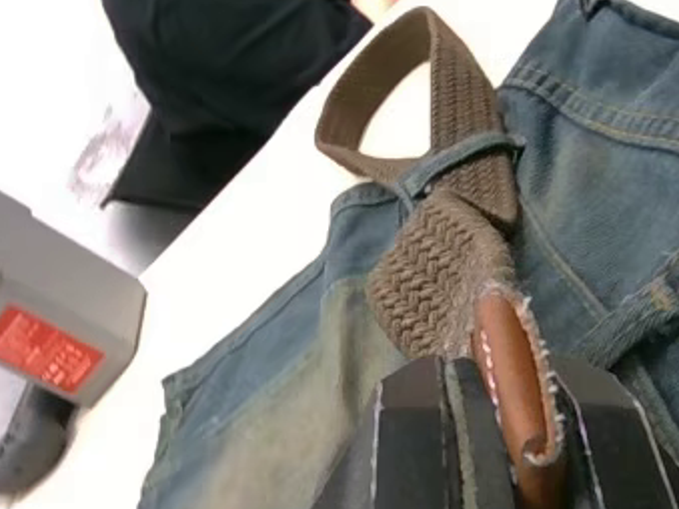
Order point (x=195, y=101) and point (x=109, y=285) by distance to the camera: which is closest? point (x=109, y=285)
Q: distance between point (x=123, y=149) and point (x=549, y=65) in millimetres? 762 millimetres
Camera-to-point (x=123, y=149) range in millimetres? 1011 millimetres
